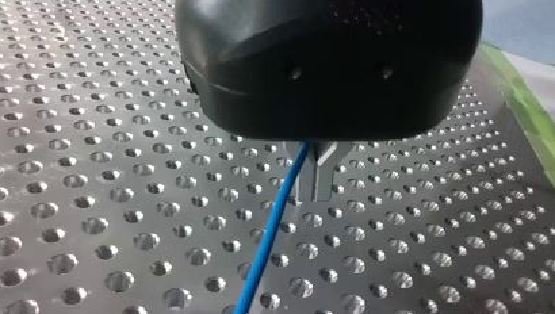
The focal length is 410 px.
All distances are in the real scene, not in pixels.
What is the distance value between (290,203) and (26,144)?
0.121m

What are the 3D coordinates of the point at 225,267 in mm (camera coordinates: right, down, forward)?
(-19, 41, 151)

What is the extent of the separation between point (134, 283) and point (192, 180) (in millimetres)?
62

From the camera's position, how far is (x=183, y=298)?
5.37 inches

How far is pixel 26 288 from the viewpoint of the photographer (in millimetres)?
127

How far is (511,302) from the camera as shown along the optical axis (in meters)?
0.169

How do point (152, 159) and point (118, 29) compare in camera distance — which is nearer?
point (152, 159)

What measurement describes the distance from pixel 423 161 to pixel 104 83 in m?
0.199

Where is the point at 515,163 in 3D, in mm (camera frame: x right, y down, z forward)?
(165, 4, 285)

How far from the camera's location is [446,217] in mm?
211

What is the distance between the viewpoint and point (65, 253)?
14.1 cm

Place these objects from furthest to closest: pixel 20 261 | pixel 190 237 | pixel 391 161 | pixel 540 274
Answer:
pixel 391 161, pixel 540 274, pixel 190 237, pixel 20 261

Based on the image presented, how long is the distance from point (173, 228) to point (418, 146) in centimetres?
17.7

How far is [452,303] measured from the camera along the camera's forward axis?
0.161 metres

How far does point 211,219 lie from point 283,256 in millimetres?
34

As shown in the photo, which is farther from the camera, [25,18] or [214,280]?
[25,18]

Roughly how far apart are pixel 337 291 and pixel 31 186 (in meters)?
0.127

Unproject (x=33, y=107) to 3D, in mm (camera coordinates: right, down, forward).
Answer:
(-123, -25, 210)

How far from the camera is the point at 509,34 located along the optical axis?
709mm

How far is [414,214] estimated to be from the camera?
0.211 meters

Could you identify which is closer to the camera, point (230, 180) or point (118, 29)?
point (230, 180)

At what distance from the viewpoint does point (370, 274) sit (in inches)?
6.50

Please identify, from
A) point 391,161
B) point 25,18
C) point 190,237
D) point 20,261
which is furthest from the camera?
point 25,18
